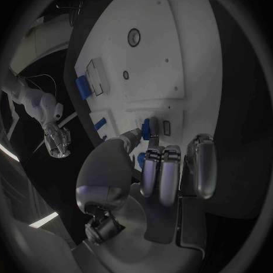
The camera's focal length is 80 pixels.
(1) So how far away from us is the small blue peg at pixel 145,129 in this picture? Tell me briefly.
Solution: The small blue peg at pixel 145,129 is at a depth of 13.3 cm.
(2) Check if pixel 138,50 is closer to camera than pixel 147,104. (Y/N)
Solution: Y.
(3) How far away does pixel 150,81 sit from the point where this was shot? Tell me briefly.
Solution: The camera sees pixel 150,81 at a depth of 10.4 cm.
